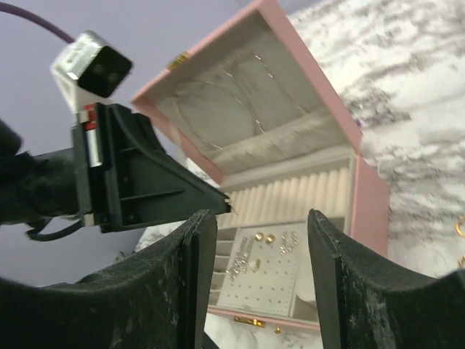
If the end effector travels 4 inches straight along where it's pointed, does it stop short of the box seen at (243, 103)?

Yes.

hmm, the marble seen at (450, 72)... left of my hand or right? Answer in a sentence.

For alignment with the marble seen at (450, 72), the direction of travel is right.

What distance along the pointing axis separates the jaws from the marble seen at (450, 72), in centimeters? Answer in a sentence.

Along where the gripper points, the separation between its tips and the marble seen at (450, 72) is 27.2 centimeters.

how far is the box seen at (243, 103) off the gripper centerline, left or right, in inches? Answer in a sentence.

The left-right offset of the box seen at (243, 103) with respect to the end effector is 1.0 inches to the left.

